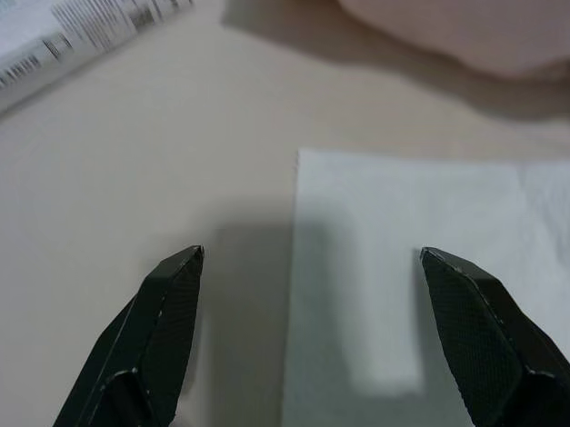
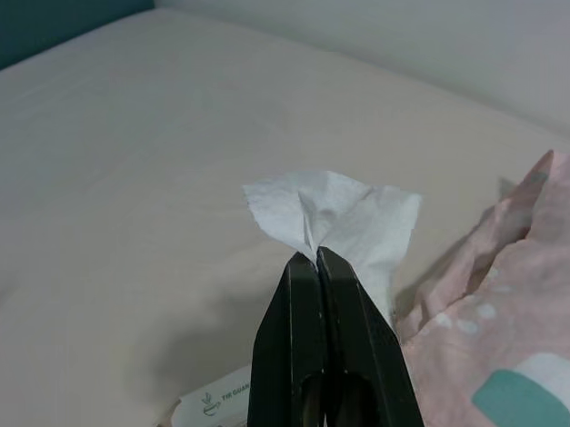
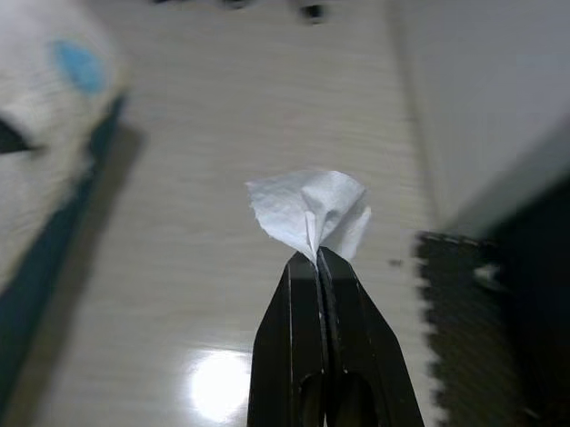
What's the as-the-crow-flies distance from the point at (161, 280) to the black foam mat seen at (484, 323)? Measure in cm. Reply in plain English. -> The actual distance between the point at (161, 280) and the black foam mat seen at (484, 323) is close to 74.8 cm.
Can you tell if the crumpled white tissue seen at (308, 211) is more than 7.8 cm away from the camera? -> Yes.
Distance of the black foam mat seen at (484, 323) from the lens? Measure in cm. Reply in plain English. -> The black foam mat seen at (484, 323) lies at roughly 85.2 cm from the camera.
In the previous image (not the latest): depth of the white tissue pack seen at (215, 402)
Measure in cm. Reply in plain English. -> The white tissue pack seen at (215, 402) sits 28.3 cm from the camera.
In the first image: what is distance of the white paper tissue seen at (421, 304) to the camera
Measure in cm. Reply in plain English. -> Relative to the camera, the white paper tissue seen at (421, 304) sits at a depth of 11.6 cm.
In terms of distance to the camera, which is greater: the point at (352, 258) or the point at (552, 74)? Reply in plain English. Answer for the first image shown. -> For the point at (352, 258) versus the point at (552, 74), the deeper object is the point at (552, 74).
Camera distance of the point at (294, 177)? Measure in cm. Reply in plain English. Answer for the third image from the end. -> The distance from the camera to the point at (294, 177) is 13.6 cm.
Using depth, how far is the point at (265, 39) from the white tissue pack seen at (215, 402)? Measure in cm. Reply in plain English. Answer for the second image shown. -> As the crow flies, the point at (265, 39) to the white tissue pack seen at (215, 402) is 78.9 cm.
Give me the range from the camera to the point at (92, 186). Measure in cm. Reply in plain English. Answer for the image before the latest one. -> The point at (92, 186) is at a depth of 49.2 cm.
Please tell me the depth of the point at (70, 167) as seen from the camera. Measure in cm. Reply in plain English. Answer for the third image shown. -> The point at (70, 167) lies at roughly 60.2 cm from the camera.
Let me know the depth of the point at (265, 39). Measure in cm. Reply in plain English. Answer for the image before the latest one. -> The image puts the point at (265, 39) at a depth of 84.9 cm.
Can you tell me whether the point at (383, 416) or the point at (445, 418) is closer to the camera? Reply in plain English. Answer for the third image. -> In the depth comparison of the point at (383, 416) and the point at (445, 418), the closer one is the point at (383, 416).
